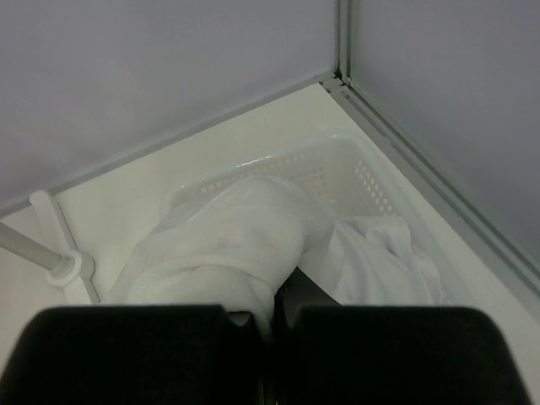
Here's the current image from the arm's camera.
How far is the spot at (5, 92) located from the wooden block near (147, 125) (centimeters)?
No wooden block in this image
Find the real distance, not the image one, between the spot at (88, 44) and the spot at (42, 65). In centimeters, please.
7.1
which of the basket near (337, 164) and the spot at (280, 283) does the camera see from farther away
basket near (337, 164)
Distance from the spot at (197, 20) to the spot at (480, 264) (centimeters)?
52.9
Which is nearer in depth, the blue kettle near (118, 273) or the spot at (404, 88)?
Not found
